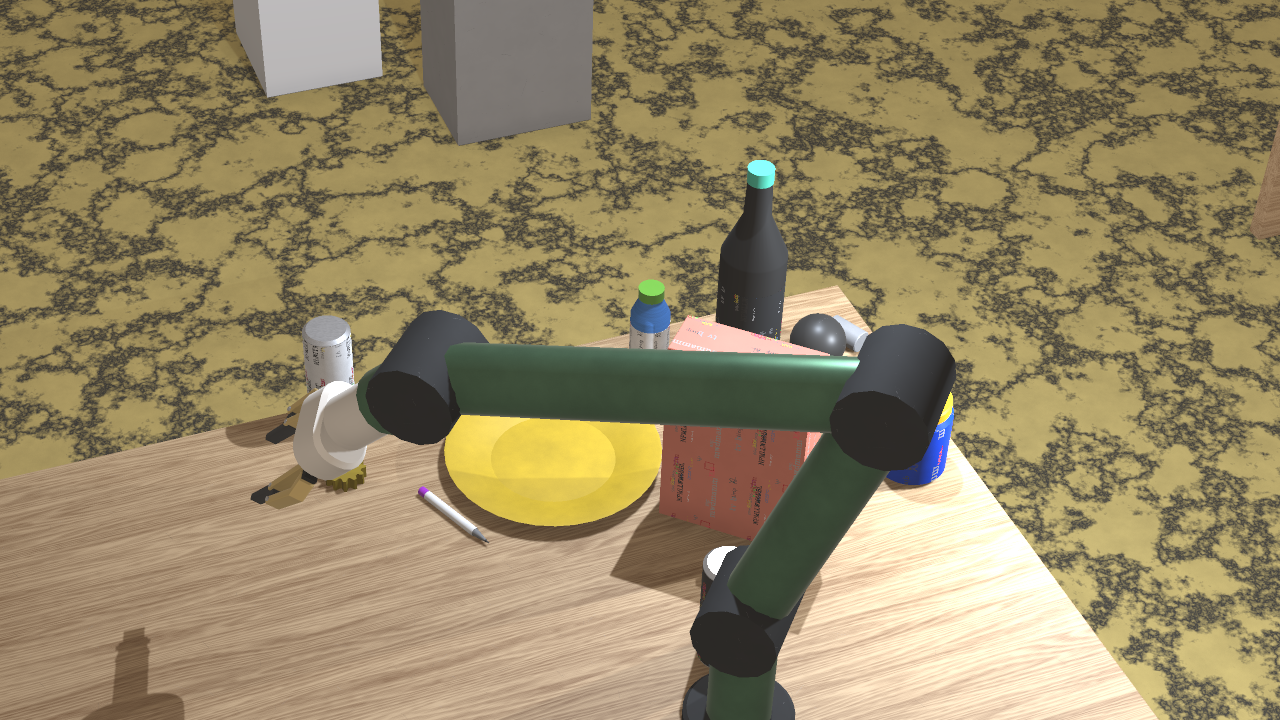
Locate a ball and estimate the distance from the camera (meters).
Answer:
(819, 334), 2.501 meters

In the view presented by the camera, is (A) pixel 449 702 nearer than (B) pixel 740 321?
Yes

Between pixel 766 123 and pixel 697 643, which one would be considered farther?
pixel 766 123

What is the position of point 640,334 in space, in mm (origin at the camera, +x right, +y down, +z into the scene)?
(1, -29, 2479)

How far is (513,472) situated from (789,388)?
66.5cm

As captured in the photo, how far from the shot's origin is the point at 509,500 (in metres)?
2.347

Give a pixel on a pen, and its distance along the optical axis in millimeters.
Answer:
(451, 513), 2330 millimeters

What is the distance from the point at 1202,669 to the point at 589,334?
1197 millimetres

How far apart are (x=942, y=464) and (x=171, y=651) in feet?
2.814

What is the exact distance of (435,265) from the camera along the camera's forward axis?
3918mm

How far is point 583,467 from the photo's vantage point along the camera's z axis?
7.873 feet

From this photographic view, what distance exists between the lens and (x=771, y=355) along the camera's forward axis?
5.971 feet

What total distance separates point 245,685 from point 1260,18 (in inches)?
127.50

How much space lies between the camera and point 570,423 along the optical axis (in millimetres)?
2454

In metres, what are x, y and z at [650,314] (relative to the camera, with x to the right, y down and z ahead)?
(0.012, -0.052, 2.463)

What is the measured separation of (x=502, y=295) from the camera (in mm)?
3859

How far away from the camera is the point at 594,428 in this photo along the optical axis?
2.449 m

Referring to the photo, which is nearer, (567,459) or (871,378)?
(871,378)

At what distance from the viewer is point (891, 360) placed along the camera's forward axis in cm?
176.0
